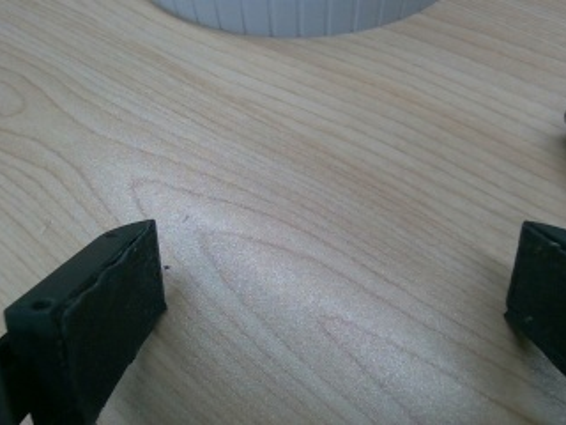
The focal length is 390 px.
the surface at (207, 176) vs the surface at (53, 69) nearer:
the surface at (207, 176)
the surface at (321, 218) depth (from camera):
10.7 centimetres
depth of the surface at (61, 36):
14.9 centimetres
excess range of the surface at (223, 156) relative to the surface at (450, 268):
2.0 centimetres
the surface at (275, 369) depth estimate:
8.9 centimetres
